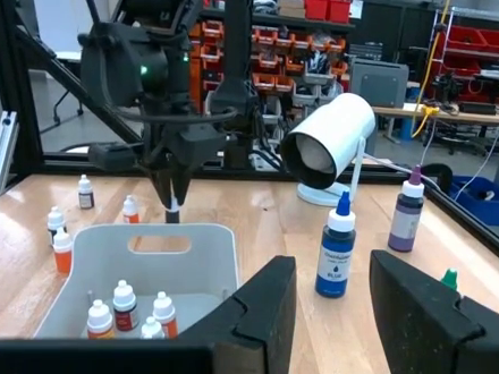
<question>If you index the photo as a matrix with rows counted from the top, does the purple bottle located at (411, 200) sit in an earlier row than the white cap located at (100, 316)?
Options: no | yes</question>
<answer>yes</answer>
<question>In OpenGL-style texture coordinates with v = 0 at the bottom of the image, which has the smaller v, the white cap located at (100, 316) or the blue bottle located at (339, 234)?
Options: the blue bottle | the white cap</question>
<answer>the white cap</answer>
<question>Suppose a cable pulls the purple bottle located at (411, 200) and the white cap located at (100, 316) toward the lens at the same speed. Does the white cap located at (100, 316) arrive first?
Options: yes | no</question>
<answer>yes</answer>
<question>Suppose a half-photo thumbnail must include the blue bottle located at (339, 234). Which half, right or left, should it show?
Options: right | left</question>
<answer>right</answer>
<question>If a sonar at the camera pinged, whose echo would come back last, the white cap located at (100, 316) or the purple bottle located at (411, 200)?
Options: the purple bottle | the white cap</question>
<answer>the purple bottle</answer>
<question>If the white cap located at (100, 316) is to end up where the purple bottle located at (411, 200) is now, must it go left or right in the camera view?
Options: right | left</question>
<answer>right</answer>
